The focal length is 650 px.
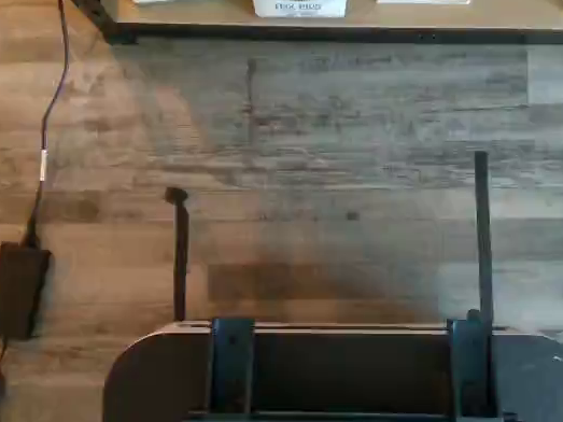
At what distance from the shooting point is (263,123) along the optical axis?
997mm

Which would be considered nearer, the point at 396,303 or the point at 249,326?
the point at 249,326

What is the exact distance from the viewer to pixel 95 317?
3.289ft

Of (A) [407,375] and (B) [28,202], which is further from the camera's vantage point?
(B) [28,202]

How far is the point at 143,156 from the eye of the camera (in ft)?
3.31

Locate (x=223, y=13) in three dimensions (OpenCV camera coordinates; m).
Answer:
(-0.081, -0.276, 0.929)

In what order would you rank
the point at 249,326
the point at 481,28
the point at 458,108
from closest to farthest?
the point at 249,326 < the point at 481,28 < the point at 458,108

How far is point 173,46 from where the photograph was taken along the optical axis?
1.01m

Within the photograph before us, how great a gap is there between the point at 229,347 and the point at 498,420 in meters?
0.26

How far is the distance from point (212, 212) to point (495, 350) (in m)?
0.51

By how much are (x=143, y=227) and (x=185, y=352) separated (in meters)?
0.37

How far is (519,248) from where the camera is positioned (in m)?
0.96

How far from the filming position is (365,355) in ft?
2.16

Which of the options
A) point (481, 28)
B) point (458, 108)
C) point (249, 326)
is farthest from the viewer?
point (458, 108)

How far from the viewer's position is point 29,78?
3.360 ft

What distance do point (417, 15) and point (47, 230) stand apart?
2.080ft

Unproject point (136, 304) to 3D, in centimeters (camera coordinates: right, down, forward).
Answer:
(-22.2, 14.3, 99.9)

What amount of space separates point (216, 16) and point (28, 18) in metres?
0.31

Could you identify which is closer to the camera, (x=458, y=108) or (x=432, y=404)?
(x=432, y=404)

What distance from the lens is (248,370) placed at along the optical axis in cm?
63.2

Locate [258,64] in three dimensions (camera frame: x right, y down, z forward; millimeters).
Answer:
(-34, -224, 1003)

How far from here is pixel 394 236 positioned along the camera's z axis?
97.7 cm
